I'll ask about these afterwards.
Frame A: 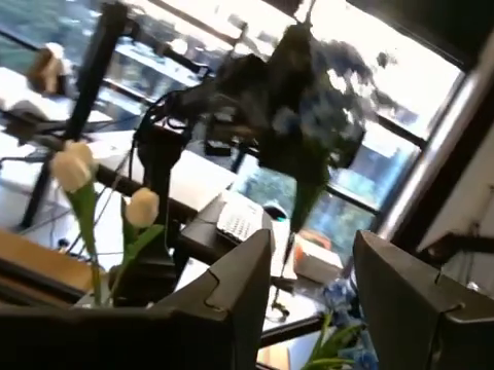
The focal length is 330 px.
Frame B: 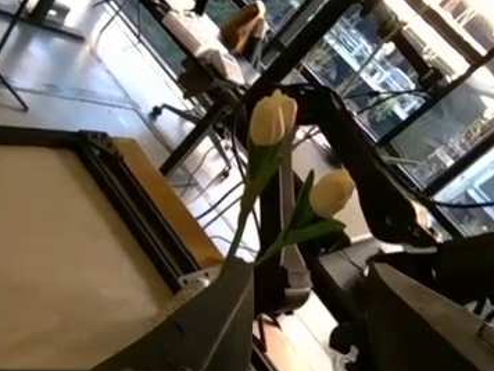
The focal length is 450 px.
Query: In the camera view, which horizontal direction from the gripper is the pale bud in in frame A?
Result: left
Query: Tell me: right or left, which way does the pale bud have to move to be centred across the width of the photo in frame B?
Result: left
